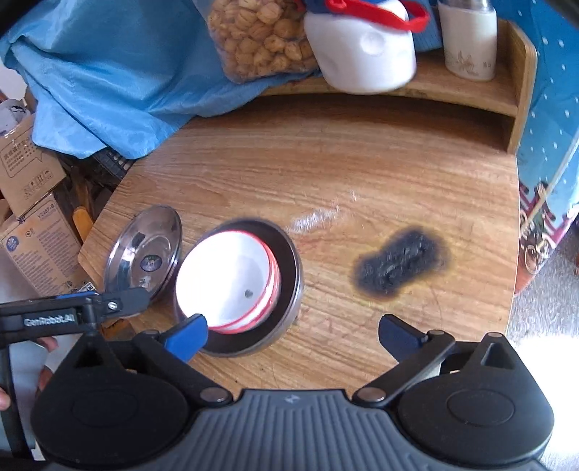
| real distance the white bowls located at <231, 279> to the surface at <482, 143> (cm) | 31.7 |
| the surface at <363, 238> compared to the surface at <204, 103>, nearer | surface at <363, 238> |
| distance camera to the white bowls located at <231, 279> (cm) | 23.0 |
